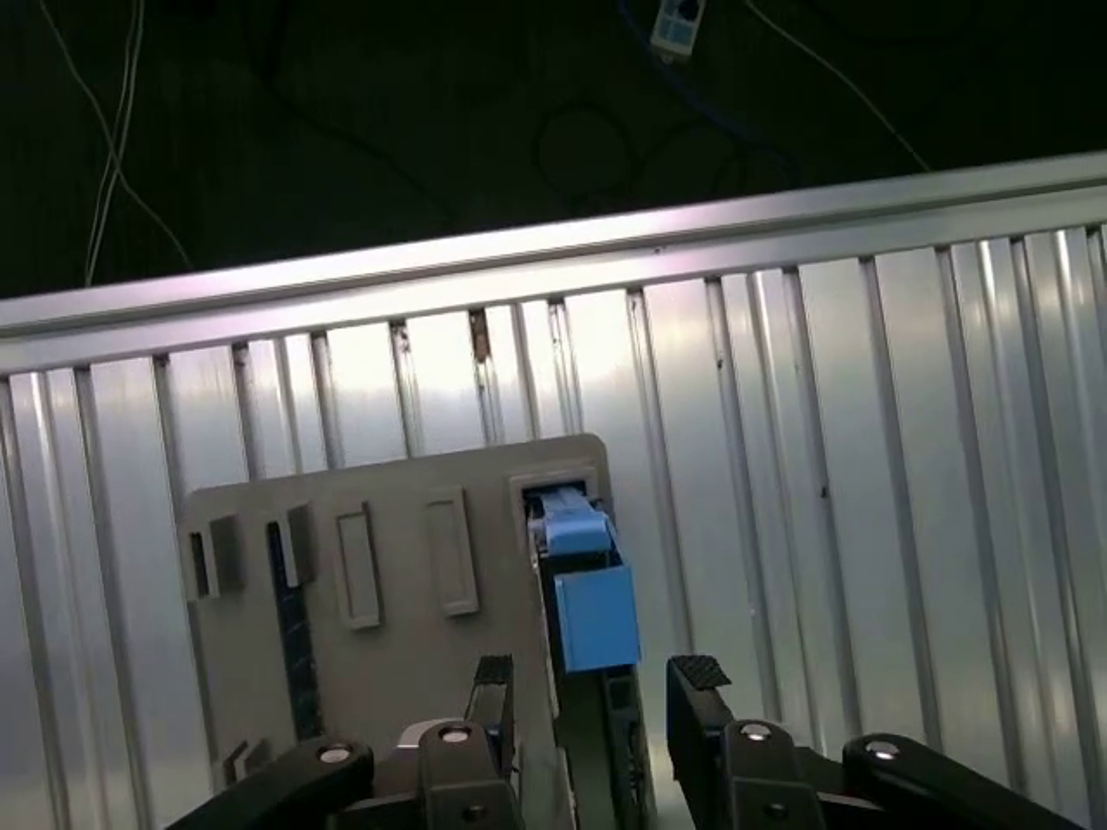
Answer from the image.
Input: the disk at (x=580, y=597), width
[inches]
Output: It measures about 0.8 inches.
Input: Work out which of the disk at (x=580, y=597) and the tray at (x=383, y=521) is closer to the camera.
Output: That would be the disk.
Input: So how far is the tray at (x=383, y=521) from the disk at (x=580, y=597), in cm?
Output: Roughly 17.3 centimetres in a straight line.
